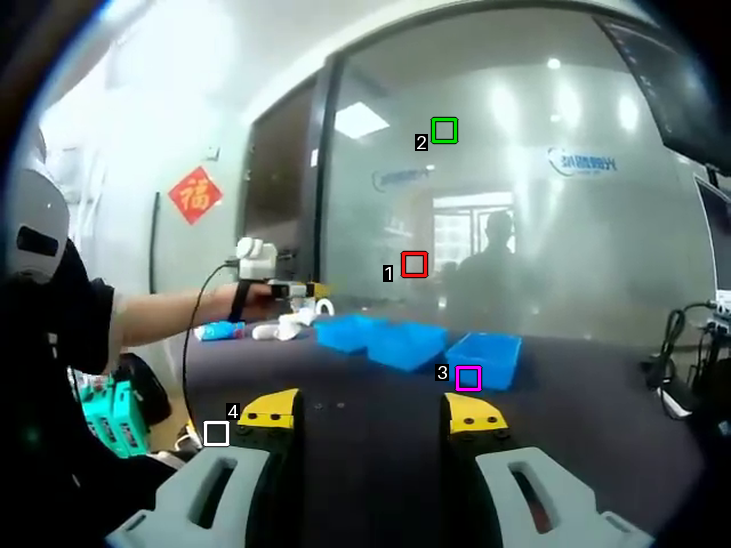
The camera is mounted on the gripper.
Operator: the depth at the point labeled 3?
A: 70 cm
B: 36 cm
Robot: B: 36 cm
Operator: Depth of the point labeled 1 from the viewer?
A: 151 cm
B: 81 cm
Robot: B: 81 cm
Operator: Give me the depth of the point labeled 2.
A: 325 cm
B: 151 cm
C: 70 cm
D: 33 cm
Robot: C: 70 cm
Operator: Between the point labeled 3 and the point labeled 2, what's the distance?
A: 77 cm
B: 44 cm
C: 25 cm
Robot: A: 77 cm
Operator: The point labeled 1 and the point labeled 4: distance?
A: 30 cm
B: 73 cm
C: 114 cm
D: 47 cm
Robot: B: 73 cm
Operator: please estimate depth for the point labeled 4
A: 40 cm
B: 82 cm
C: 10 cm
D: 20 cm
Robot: D: 20 cm
